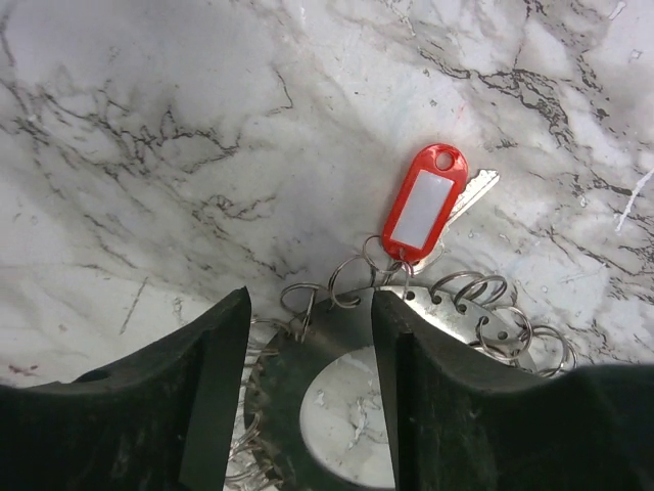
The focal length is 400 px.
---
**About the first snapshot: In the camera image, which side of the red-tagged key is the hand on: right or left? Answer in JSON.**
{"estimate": "left"}

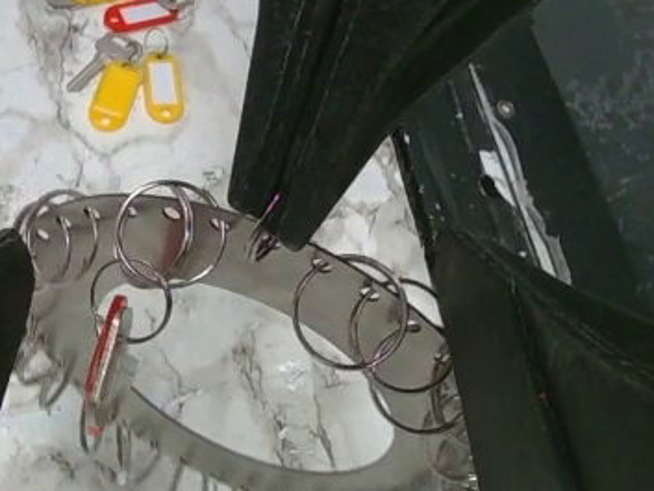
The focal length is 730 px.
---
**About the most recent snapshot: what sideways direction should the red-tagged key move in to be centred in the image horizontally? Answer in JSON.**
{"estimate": "right"}

